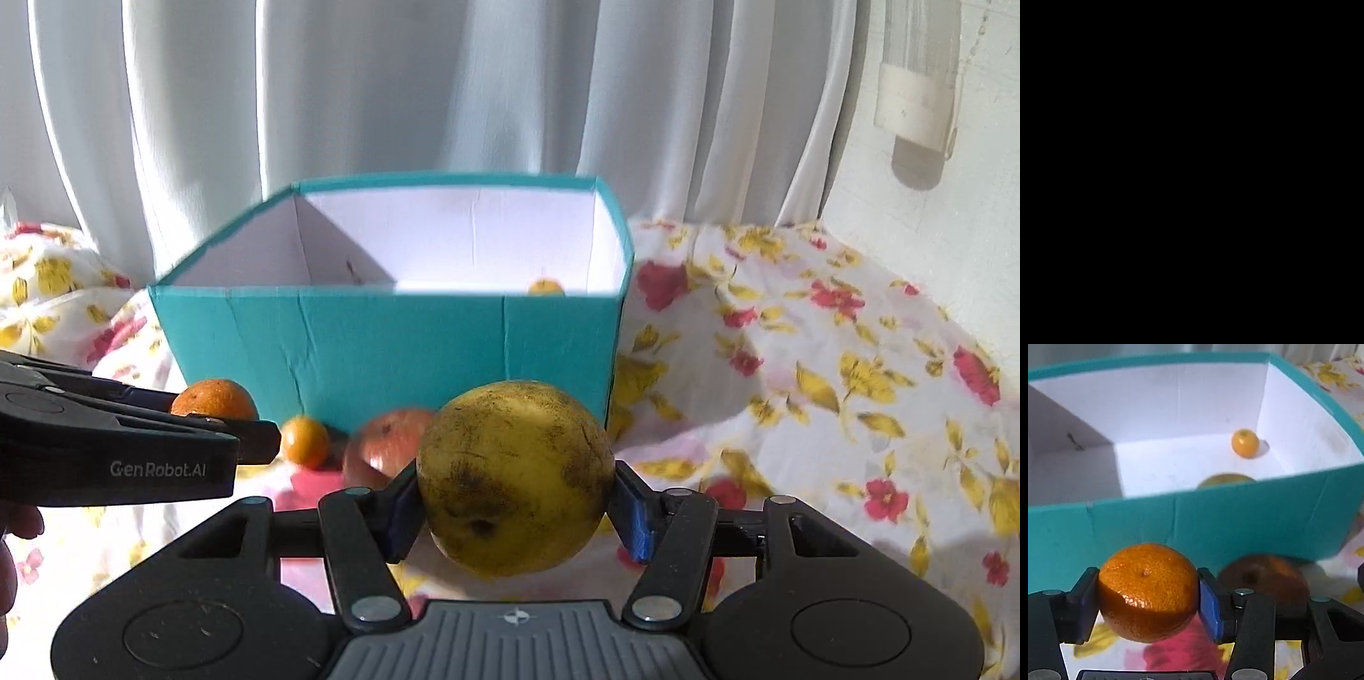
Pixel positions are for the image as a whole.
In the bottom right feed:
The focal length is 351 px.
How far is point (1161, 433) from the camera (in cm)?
41.0
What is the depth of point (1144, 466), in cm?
37.8
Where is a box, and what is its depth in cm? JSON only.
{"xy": [1168, 529], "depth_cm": 21.2}
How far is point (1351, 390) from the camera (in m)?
0.519
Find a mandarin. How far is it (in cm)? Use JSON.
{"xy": [1147, 591], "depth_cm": 12.0}
